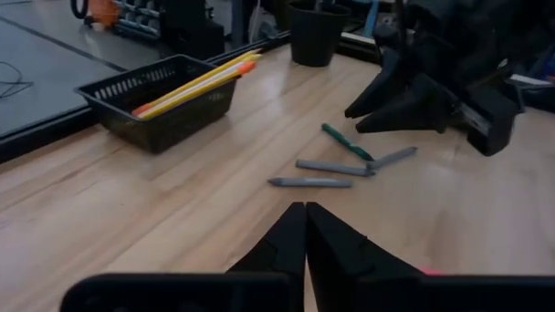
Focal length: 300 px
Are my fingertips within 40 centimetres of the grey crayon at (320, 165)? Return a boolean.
True
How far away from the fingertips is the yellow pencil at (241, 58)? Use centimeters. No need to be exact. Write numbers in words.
Thirty-two centimetres.
